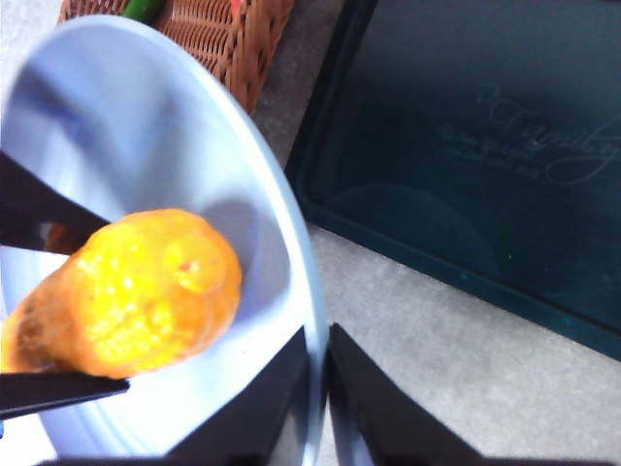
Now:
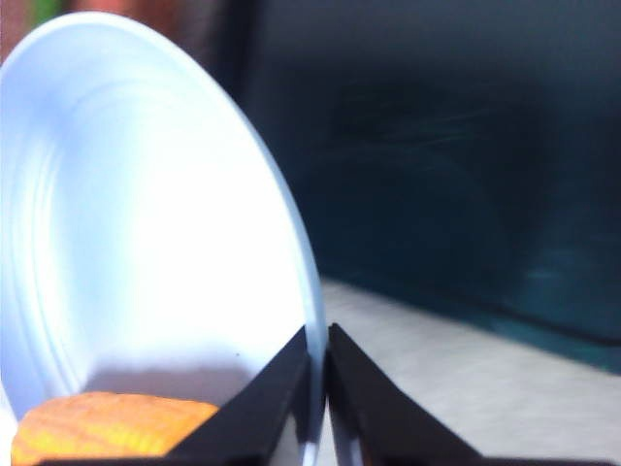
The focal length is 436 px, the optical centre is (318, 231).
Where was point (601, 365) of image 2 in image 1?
out of view
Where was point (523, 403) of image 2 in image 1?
out of view
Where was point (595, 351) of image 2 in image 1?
out of view
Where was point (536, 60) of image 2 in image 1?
out of view
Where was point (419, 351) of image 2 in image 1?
[533, 368]
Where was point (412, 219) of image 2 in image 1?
[551, 232]
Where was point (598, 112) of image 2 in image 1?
out of view
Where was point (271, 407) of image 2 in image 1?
on the gripper
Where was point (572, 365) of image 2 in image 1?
out of view
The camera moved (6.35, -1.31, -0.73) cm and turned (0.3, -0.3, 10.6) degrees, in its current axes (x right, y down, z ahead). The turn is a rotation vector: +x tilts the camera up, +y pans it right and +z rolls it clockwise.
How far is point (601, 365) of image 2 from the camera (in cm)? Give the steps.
In image 1: out of view, so can't triangulate
Estimated depth: about 17.3 cm
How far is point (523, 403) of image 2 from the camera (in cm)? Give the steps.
In image 1: out of view, so can't triangulate
Estimated depth: about 19.0 cm
